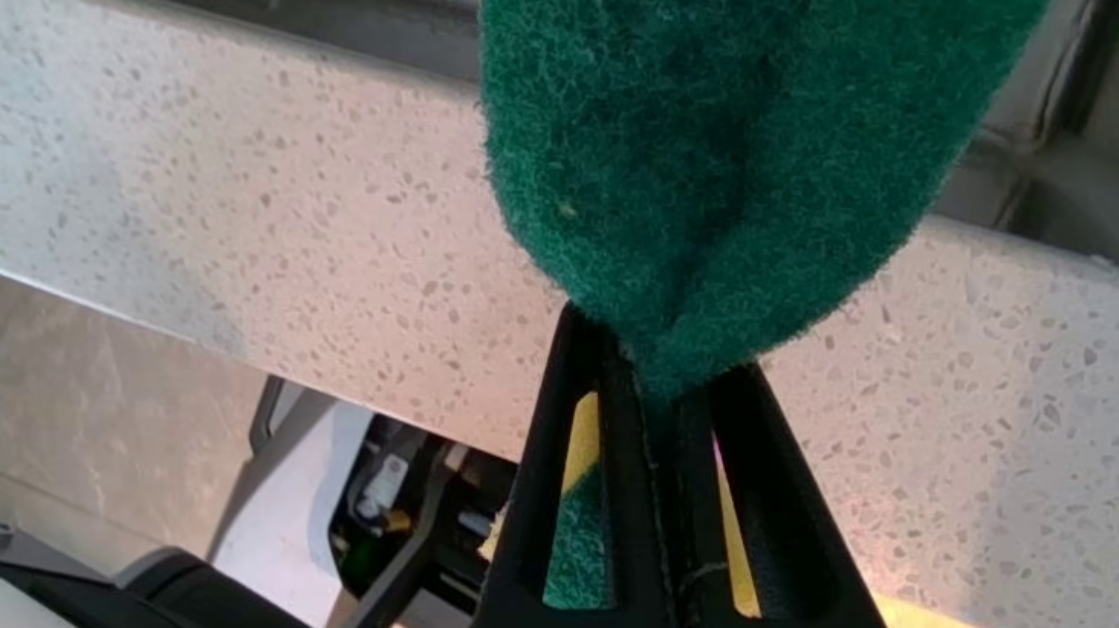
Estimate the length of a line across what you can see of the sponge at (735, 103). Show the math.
True span ≈ 5.1 cm
Opposite edges: (482, 103), (991, 103)
Span in pixels = 991 − 482 = 509 px
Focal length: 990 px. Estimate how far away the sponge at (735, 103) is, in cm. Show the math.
Distance from the camera = focal length × true span / span in pixels = 990 × 5.1 / 509 = 9.9 cm
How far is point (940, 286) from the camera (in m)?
0.253
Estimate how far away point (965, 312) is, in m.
0.253
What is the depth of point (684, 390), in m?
0.103
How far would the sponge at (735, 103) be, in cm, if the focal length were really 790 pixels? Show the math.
Distance from the camera = focal length × true span / span in pixels = 790 × 5.1 / 509 = 7.9 cm
